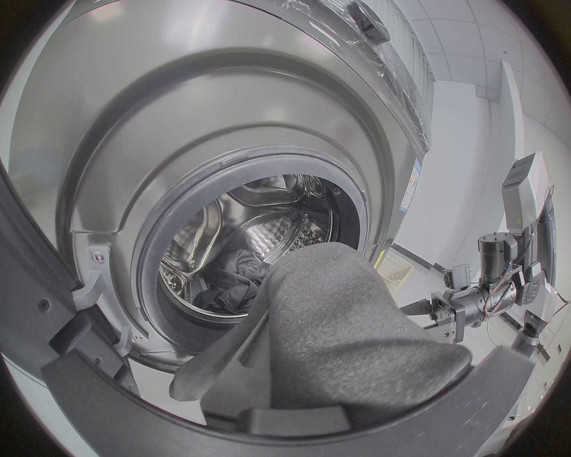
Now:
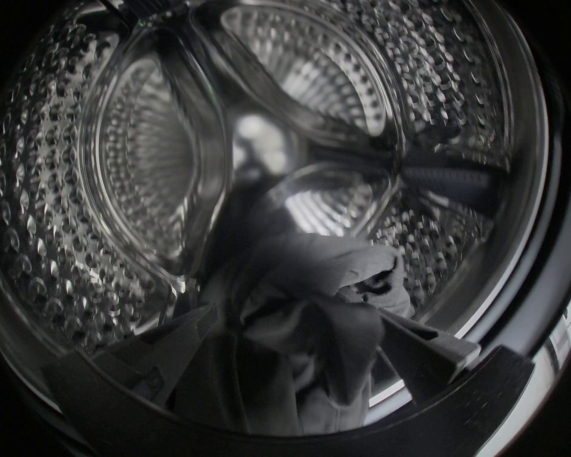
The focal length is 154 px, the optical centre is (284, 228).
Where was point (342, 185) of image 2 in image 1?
[275, 218]
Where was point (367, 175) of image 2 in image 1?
[286, 212]
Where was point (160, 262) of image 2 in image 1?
[181, 265]
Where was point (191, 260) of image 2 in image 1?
[200, 262]
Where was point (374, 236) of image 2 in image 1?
[294, 242]
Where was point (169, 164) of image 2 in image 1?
[193, 219]
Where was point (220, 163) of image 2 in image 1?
[217, 219]
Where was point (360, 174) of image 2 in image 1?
[282, 213]
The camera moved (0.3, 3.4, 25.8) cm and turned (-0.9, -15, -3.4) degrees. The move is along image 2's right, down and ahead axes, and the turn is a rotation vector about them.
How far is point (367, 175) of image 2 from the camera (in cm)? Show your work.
In image 1: (286, 212)
Lens distortion: too large to triangulate
Depth by eye ≈ 23.0 cm
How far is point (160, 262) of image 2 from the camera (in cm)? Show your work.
In image 1: (181, 265)
Lens distortion: too large to triangulate
Depth by eye ≈ 20.0 cm
